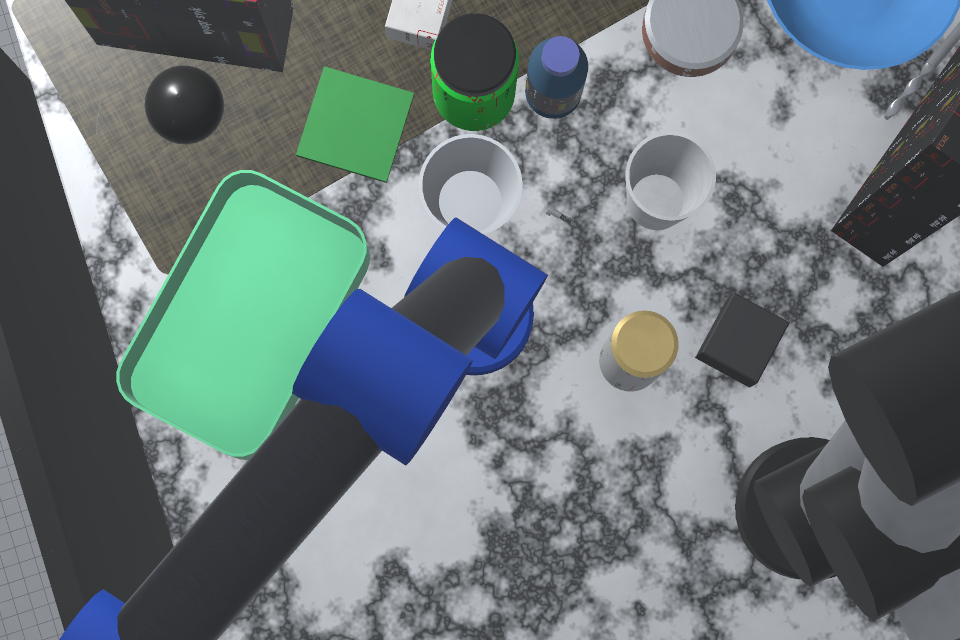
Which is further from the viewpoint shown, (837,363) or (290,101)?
(290,101)

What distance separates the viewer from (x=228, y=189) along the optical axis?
1.538m

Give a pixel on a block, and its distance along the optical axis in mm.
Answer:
[742,340], 1508 mm

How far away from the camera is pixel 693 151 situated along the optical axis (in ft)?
4.861

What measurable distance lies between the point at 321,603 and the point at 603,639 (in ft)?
0.783

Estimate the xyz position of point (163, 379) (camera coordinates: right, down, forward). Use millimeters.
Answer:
(-269, 51, 1539)

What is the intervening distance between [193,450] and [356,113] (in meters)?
0.321

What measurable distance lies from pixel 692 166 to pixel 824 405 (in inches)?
9.29

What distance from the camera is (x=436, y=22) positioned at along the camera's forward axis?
154.6cm

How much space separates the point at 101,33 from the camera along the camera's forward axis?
5.040ft

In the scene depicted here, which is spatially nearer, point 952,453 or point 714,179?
point 952,453

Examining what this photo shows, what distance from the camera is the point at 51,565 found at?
134.9cm

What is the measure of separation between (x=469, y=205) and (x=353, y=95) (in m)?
0.139

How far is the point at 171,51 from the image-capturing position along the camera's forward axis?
1.562 m

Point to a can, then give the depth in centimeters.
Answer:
(638, 351), 141.7 centimeters

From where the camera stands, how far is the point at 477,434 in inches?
60.69

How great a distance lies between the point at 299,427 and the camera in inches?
42.94

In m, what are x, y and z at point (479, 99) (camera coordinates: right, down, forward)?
(0.000, -0.178, 1.464)

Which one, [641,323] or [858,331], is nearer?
[641,323]
